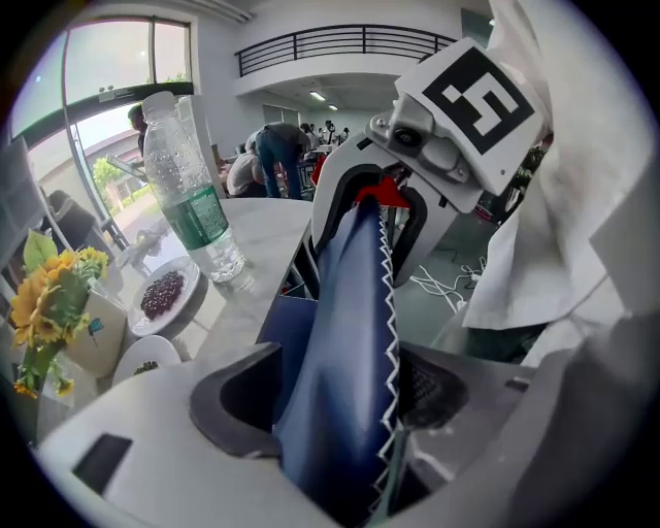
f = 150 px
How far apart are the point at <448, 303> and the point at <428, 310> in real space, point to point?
about 7.6 in
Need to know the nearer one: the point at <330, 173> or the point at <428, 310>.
the point at <330, 173>
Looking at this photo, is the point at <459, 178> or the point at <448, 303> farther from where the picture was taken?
the point at <448, 303>
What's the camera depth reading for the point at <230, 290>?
about 7.3 in
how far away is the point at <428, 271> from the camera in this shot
about 48.6 in
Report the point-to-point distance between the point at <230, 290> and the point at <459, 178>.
about 11.0 in
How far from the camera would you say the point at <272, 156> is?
about 58.1 in
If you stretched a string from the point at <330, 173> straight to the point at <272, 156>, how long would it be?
about 74.4 in
